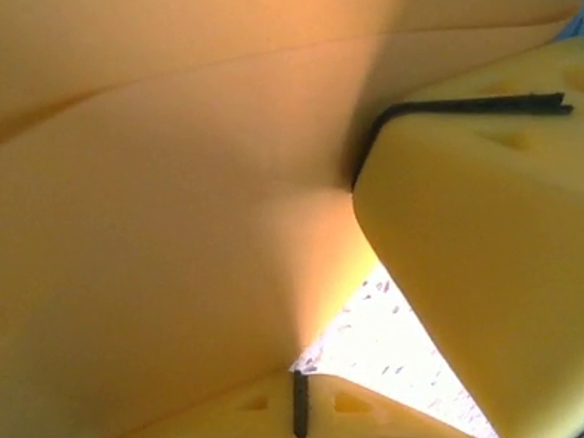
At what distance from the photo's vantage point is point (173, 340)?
70mm

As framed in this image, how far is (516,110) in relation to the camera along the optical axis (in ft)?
0.221

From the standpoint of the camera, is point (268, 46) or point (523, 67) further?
point (523, 67)

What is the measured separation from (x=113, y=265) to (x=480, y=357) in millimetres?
41

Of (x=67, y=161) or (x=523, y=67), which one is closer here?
(x=67, y=161)

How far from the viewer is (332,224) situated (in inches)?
3.17

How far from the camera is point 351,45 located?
64mm

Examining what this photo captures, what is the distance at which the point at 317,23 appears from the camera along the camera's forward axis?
0.059m

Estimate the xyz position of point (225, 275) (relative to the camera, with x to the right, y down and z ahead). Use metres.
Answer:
(-0.008, 0.007, 0.071)

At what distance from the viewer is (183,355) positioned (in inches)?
2.88

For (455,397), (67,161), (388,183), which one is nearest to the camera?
(67,161)

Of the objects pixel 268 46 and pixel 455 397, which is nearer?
pixel 268 46

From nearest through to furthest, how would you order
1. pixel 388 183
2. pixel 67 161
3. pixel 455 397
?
1. pixel 67 161
2. pixel 388 183
3. pixel 455 397

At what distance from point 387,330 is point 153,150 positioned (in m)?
0.071

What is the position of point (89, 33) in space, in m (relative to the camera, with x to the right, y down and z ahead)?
(-0.016, -0.015, 0.045)

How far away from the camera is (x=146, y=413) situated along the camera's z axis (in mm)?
74

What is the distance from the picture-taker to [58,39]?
0.044 m

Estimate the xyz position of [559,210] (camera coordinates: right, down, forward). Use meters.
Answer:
(0.025, -0.001, 0.054)

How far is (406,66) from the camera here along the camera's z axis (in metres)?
0.072

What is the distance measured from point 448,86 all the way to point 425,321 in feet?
0.101

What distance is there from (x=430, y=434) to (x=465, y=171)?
32 millimetres

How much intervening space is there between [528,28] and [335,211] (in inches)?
1.63

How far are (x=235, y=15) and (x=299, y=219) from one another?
0.098 feet
